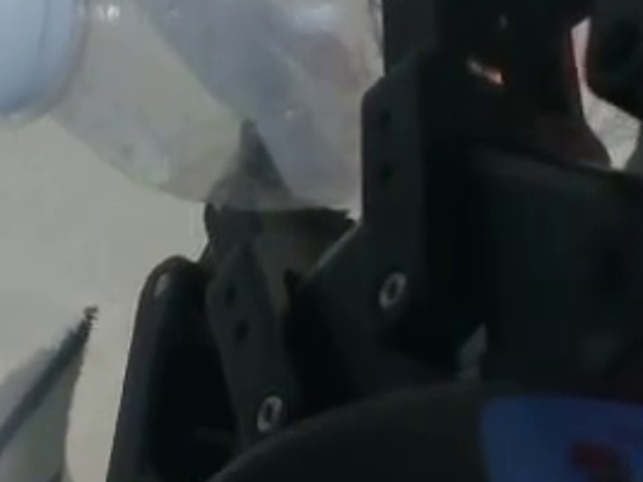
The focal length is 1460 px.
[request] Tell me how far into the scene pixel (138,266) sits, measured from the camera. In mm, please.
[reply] 511
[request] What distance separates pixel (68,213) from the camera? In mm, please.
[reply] 478
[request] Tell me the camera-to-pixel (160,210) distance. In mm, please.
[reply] 491
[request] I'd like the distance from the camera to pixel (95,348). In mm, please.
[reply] 534
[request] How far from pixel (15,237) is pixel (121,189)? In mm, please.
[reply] 39
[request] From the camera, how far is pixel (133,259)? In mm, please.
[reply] 508
